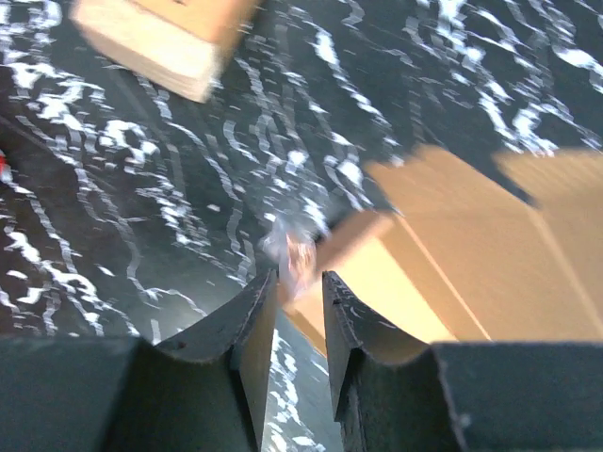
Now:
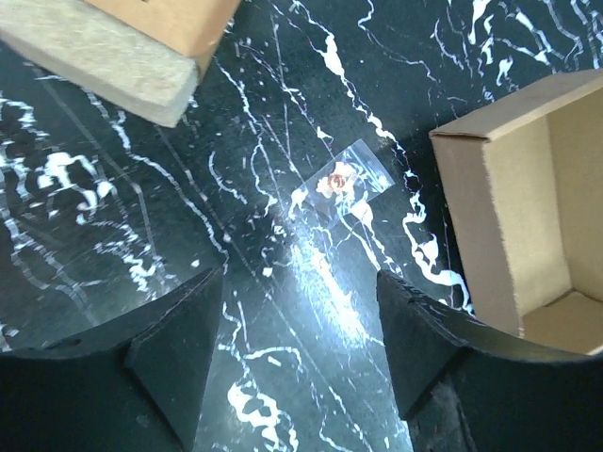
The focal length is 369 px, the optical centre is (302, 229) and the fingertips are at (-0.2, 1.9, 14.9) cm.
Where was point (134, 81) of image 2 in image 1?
[173, 60]
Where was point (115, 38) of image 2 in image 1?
[162, 31]
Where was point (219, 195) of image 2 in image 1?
[234, 154]
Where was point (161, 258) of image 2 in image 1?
[188, 202]
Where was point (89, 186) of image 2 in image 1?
[136, 145]
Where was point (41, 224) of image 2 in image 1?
[100, 172]
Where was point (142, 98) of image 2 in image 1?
[179, 72]
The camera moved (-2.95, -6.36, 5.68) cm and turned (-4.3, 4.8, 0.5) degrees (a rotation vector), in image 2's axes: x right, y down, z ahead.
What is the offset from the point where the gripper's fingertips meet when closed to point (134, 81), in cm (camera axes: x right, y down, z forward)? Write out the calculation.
In image 1: (173, 60)
Lens distortion: small
With the camera's turn undone = (173, 60) rotated by (4.3, -4.8, -0.5) degrees = (129, 20)
Shift in y = 20 - 81 = -61 px
Pixels from centre = 20 - 229 = -209 px
Depth = (focal length * move down - pixels from centre * move ahead) / shift = (369 * (-6.36) - (-209) * 5.68) / (-61) = (-2346.84 - (-1187.12)) / (-61) = -1159.72 / (-61) = 19.0 cm
Right of the camera ≈ -8.8 cm
Down from the camera ≈ -7.7 cm
Offset = (right, down, depth) - fingertips = (-8.8, -7.7, 19.0) - (-0.2, 1.9, 14.9) = (-8.6, -9.6, 4.1) cm
Between the fingers? no
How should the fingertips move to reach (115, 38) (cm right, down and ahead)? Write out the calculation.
In image 1: (162, 31)
Lens distortion: small
With the camera's turn undone = (162, 31) rotated by (4.3, -4.8, -0.5) degrees = (116, -13)
Shift in y = -13 - 38 = -51 px
Pixels from centre = -13 - 229 = -242 px
Depth = (focal length * move down - pixels from centre * move ahead) / shift = (369 * (-6.36) - (-242) * 5.68) / (-51) = (-2346.84 - (-1374.56)) / (-51) = -972.28 / (-51) = 19.1 cm
Right of the camera ≈ -9.8 cm
Down from the camera ≈ -10.0 cm
Offset = (right, down, depth) - fingertips = (-9.8, -10.0, 19.1) - (-0.2, 1.9, 14.9) = (-9.6, -11.9, 4.2) cm
Between the fingers? no
